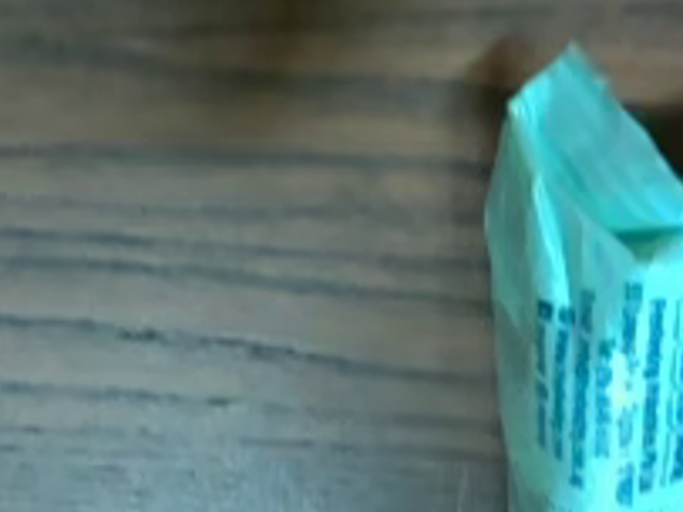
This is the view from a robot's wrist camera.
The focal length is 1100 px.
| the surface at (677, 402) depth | 10.6 cm |
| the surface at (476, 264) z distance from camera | 13.4 cm |
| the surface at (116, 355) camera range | 13.5 cm |
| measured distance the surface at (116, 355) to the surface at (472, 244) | 4.5 cm |
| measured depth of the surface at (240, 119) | 12.3 cm |
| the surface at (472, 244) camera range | 13.3 cm |
